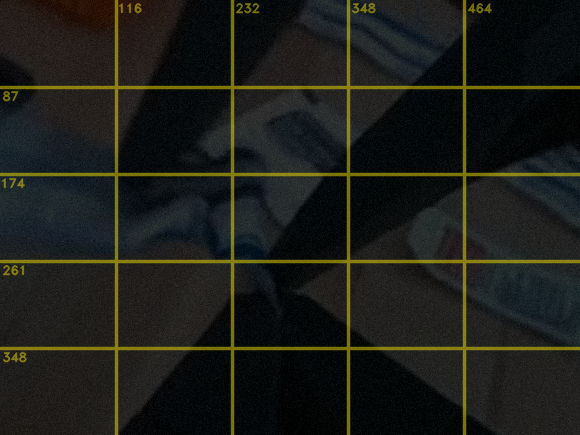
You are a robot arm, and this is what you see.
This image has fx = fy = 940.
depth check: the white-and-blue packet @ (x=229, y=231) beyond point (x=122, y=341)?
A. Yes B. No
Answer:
B.
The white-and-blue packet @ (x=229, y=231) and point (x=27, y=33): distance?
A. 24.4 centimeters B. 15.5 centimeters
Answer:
A.
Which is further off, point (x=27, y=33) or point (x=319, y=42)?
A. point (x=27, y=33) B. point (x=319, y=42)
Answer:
B.
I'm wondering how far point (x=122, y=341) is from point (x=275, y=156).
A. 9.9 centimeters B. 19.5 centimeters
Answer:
A.
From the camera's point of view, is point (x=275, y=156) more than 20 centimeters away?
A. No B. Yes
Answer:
B.
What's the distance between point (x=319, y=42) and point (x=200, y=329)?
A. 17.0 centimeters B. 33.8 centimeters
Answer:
A.
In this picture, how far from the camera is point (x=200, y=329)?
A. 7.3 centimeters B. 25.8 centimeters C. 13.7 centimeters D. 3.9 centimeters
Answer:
B.
